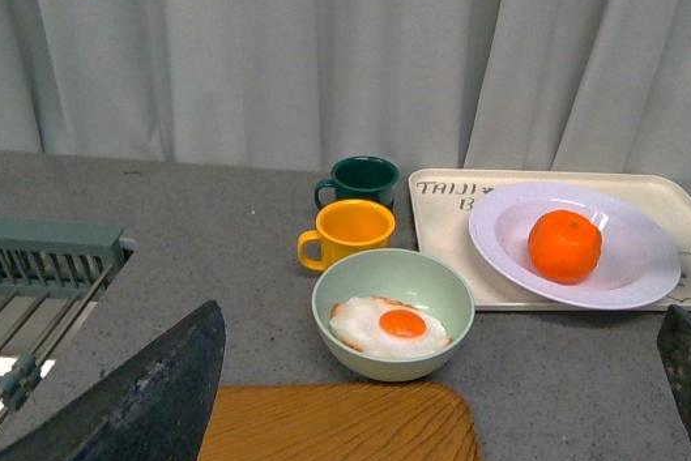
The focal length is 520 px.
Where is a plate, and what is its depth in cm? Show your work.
Location: (639, 269)
Opposite edges: (471, 215), (680, 277)
Apparent span = √((680 - 471)² + (277 - 215)²) = 218 px
Physical span ≈ 22.6 cm
Distance from the camera = focal length × physical span / apparent span = 520 × 22.6 / 218 = 53.9 cm
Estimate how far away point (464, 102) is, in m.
0.677
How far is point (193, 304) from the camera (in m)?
0.496
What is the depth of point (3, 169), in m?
0.701
